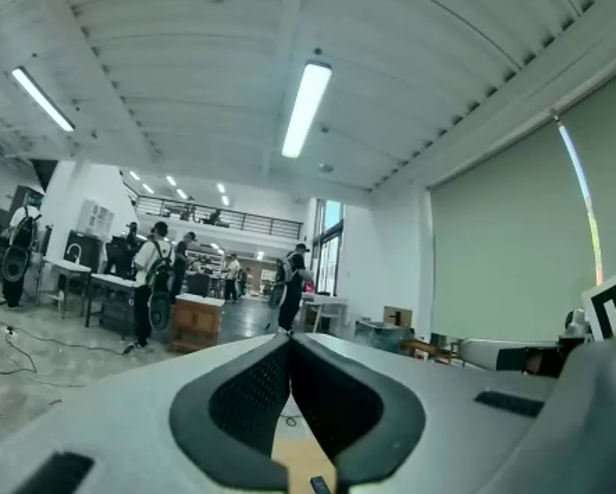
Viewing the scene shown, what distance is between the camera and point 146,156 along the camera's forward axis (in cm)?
244.8

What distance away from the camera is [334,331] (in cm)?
389.9

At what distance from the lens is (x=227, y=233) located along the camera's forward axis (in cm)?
485.1

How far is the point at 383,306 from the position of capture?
297.3 centimetres

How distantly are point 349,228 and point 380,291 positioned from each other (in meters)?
1.70

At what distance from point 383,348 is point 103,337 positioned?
3.32 metres

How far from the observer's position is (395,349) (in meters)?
2.13

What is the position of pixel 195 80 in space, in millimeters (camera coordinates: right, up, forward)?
(-1032, 1579, 1471)

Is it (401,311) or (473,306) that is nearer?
(473,306)

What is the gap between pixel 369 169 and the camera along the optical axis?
2.89 meters

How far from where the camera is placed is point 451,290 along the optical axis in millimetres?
2181

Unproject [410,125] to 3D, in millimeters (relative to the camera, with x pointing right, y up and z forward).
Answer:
(1134, 1270, 1975)

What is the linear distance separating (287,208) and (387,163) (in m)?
3.05

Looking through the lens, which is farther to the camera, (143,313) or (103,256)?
(103,256)

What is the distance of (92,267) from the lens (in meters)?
2.51

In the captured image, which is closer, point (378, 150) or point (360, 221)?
point (378, 150)

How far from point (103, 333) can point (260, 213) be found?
13.168ft
